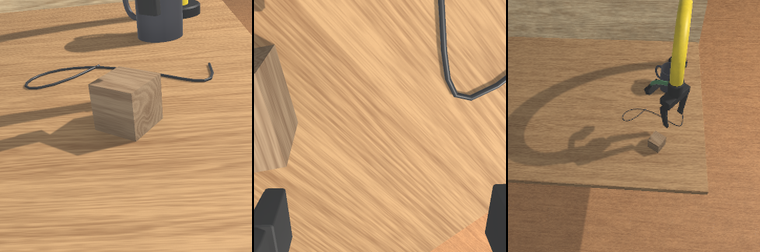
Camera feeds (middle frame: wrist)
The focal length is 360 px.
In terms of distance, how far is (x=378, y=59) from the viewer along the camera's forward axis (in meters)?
0.214

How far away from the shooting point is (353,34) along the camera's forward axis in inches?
8.12

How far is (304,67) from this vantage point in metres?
0.212

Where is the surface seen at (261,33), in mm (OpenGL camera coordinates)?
(-66, 52, -201)

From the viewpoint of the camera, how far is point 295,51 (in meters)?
0.208

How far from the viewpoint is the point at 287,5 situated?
0.196 meters

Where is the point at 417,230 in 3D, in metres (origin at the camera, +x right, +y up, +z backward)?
(0.029, -0.081, -0.279)

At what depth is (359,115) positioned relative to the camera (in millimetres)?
230

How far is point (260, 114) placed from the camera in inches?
6.65

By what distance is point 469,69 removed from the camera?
0.728 feet

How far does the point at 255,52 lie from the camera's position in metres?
0.194

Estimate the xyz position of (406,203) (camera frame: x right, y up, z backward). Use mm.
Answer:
(19, -57, -266)
